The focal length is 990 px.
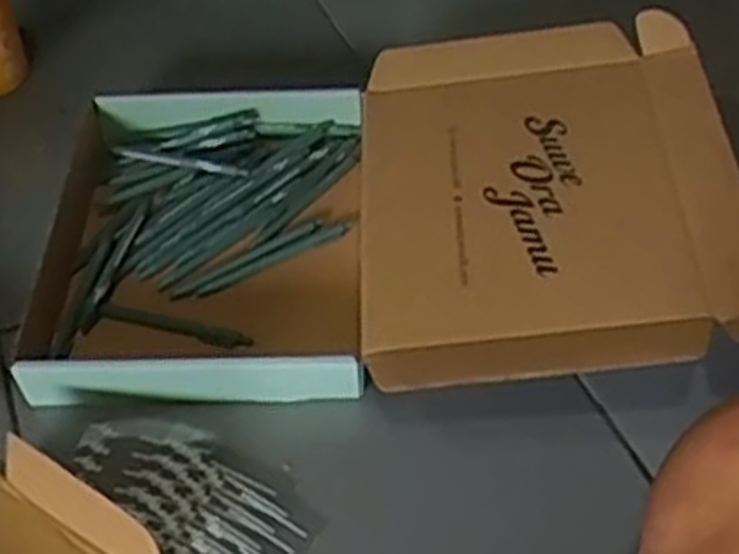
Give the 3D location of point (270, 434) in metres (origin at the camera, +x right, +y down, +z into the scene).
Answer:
(-0.072, 0.116, 0.739)

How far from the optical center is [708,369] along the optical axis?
70.9 centimetres

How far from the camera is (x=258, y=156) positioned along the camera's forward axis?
2.912ft

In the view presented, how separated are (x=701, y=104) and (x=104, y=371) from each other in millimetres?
502

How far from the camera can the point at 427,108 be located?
2.802ft

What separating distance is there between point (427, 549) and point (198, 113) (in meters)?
0.43

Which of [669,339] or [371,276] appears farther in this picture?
[371,276]

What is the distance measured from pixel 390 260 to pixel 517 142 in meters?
0.16

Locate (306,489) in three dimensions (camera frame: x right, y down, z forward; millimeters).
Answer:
(-46, 155, 733)

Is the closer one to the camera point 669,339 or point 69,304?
point 669,339

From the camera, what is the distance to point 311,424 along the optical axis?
2.431 ft

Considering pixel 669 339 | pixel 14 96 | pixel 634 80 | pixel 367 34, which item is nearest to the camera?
pixel 669 339

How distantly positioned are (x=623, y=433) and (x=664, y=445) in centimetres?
3.0

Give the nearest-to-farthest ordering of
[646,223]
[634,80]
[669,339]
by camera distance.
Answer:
[669,339] < [646,223] < [634,80]

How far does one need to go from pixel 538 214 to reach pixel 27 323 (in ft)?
1.30

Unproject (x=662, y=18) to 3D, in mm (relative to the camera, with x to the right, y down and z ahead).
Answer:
(251, -221, 824)

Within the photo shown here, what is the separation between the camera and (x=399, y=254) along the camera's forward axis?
75.5 cm

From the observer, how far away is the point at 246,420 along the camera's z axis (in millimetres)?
743

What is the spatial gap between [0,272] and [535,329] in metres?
0.45

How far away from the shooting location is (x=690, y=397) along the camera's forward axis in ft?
2.33

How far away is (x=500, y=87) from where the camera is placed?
0.85 meters

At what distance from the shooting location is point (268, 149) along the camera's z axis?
0.89 meters

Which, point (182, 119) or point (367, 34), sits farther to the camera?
point (367, 34)
